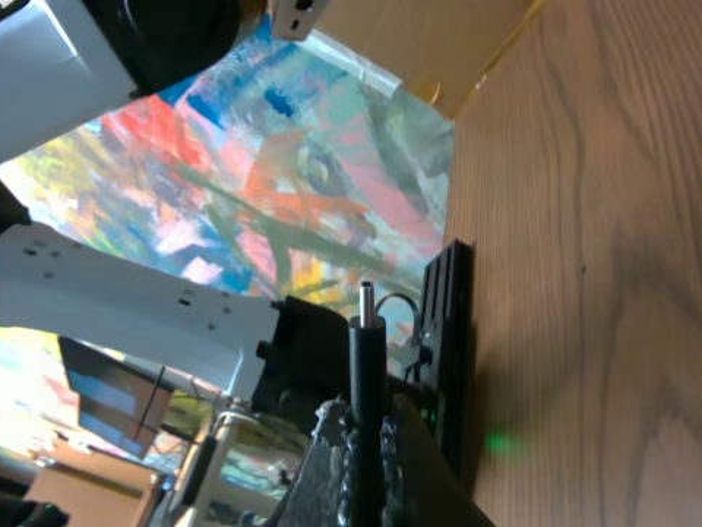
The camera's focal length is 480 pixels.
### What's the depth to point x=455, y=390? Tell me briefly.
I'd say 38.9 cm.

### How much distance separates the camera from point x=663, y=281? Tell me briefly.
That's 26.1 cm.

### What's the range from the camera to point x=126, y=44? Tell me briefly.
Point x=126, y=44 sits about 20.0 cm away.

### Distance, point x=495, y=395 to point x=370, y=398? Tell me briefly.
It comes to 29.8 cm.

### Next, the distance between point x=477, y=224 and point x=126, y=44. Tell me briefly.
39.2 cm or so.

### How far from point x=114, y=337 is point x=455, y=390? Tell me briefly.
Somewhere around 25.8 cm.

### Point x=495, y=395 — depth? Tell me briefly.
I'd estimate 35.4 cm.

